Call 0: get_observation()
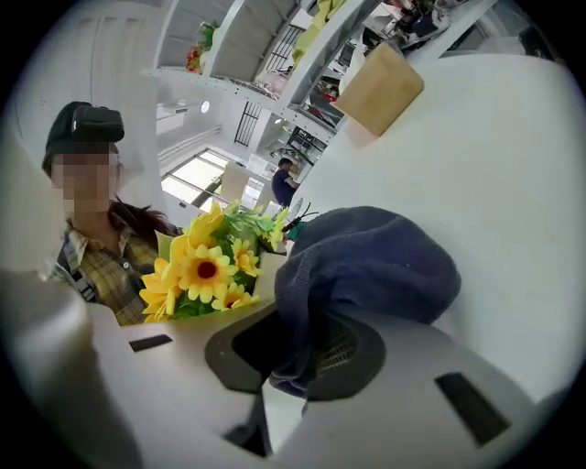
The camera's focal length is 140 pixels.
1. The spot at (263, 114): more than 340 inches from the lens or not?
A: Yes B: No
B
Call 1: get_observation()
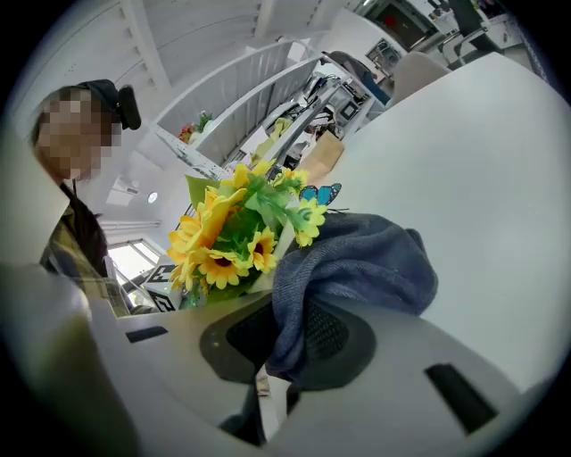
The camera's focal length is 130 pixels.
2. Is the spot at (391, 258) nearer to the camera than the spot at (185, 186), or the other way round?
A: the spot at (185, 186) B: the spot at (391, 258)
B
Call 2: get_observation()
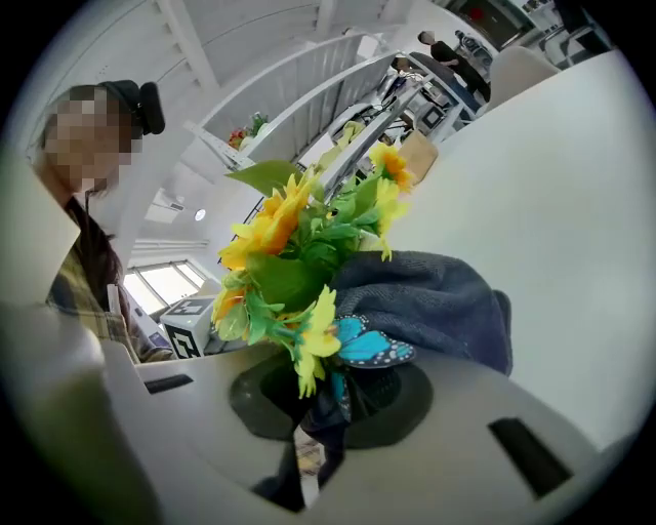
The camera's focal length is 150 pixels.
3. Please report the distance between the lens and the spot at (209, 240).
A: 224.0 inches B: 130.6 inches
A
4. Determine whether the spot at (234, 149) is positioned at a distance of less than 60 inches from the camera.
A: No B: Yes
B
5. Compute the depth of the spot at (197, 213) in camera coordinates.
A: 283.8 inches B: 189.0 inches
B
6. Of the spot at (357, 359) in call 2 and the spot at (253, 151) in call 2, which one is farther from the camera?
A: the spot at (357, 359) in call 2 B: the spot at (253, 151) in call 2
B
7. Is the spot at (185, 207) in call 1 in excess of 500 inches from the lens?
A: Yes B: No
B
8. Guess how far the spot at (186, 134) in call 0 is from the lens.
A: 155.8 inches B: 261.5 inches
A
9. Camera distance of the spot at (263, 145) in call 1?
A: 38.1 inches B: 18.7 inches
A
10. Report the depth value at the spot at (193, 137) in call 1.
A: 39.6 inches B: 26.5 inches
B
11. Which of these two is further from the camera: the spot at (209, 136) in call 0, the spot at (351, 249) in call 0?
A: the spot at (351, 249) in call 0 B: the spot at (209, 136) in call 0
B
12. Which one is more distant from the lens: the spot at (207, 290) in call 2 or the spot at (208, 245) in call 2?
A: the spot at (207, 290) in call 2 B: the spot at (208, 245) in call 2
B
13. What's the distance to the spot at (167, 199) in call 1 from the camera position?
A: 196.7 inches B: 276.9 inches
A
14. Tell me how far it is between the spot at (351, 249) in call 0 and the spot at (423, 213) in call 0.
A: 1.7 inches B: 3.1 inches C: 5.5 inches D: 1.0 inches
B
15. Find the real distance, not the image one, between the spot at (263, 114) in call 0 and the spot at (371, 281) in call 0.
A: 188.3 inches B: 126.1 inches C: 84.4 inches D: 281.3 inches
D
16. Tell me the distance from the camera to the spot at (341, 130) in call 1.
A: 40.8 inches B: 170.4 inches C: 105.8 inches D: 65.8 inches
A
